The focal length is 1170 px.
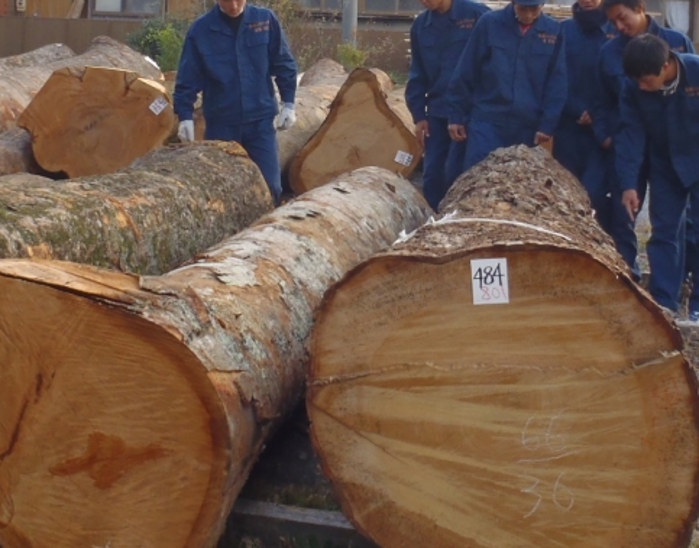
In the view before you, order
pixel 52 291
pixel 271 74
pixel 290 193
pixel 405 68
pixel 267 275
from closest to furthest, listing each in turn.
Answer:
pixel 52 291 < pixel 267 275 < pixel 271 74 < pixel 290 193 < pixel 405 68

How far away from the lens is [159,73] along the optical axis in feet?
36.8

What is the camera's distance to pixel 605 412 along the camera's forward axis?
10.4 feet

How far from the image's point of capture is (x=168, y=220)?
4.81 meters

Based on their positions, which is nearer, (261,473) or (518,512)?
(518,512)

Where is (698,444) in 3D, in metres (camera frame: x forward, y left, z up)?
(3.11, -0.93, -0.45)

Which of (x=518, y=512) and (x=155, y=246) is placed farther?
(x=155, y=246)

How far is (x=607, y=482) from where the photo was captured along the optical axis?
318 cm

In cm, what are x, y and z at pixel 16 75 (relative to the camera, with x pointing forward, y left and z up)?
(966, 276, 164)

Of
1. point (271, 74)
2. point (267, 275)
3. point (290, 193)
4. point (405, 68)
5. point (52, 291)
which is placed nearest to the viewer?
point (52, 291)

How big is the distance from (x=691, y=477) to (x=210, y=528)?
1.30m

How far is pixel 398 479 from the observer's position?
3.27m

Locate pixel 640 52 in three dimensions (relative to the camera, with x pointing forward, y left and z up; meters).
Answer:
(5.42, -1.34, 1.02)

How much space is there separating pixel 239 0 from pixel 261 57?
1.25 ft

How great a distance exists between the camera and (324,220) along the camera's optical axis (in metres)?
4.83

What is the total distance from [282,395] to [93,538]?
0.81m

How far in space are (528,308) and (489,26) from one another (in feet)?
13.0

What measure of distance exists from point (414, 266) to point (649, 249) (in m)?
3.42

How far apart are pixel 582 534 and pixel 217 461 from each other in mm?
1014

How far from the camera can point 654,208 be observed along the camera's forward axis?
6282 mm

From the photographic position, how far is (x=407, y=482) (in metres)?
3.26

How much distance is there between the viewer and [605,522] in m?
3.19

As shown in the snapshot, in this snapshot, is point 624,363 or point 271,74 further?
point 271,74
